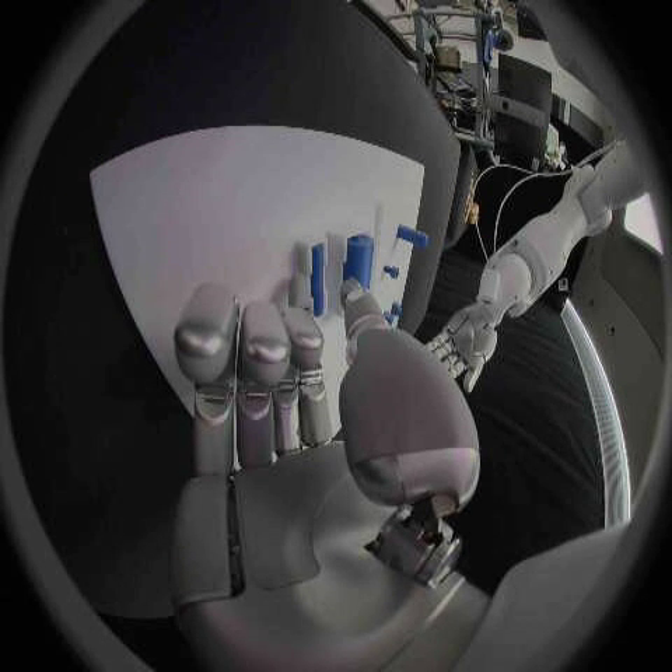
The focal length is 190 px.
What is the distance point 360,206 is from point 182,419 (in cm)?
21.2

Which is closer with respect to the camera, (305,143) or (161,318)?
(161,318)

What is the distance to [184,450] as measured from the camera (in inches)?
4.48

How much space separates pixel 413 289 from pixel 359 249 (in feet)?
1.19

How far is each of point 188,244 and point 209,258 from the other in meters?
0.01

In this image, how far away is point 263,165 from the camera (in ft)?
0.29

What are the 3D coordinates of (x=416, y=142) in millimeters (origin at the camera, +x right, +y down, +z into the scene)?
(127, -230, 206)

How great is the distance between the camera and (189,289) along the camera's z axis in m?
0.09

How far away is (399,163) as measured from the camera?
0.19m

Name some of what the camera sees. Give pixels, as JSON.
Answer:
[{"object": "metal rack", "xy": [447, 58]}, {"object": "monitor", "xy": [525, 91]}]

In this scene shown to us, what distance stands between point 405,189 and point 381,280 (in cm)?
11.2

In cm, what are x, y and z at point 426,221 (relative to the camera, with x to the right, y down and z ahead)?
(20.6, -19.6, 34.8)

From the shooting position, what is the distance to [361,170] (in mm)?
149

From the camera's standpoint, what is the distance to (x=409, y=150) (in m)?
0.20

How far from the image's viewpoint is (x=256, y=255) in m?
0.11

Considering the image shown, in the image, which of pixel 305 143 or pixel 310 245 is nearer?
pixel 305 143

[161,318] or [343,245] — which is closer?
[161,318]

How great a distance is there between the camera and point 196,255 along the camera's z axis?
83mm
